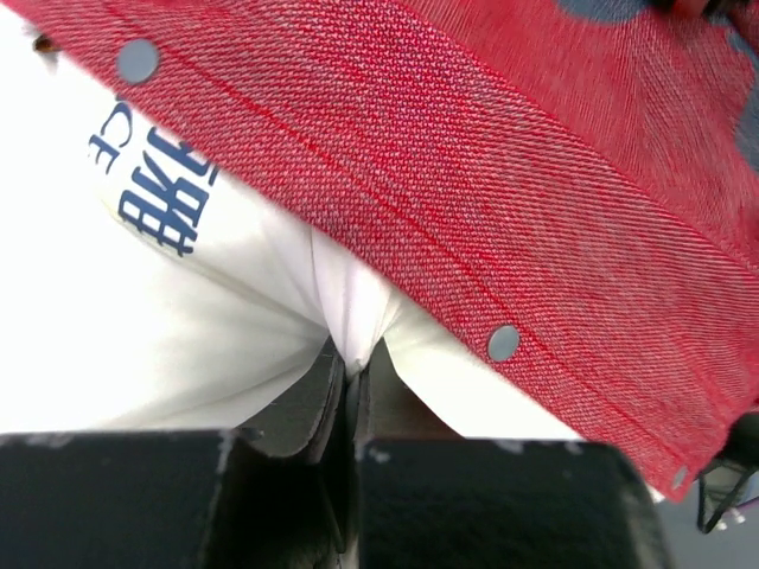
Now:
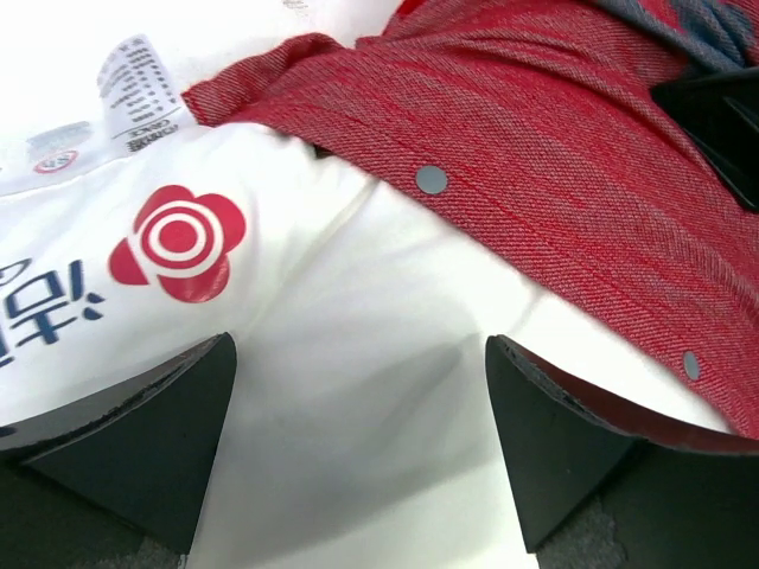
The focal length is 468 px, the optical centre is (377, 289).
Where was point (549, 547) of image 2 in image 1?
on the gripper
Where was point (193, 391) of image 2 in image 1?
on the gripper
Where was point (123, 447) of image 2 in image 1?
on the gripper
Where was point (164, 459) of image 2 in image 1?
on the gripper
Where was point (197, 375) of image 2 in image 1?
on the gripper
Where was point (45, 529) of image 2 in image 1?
on the gripper
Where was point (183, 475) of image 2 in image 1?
on the gripper
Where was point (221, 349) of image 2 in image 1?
on the gripper
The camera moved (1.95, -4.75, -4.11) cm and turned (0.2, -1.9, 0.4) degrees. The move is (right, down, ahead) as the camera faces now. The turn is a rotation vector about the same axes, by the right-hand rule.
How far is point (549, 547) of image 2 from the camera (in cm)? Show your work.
Same point in image 1: it moves with the camera, so can't triangulate
Estimated depth ≈ 9.7 cm
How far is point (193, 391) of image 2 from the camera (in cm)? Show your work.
Same point in image 1: it moves with the camera, so can't triangulate
Estimated depth ≈ 11.7 cm
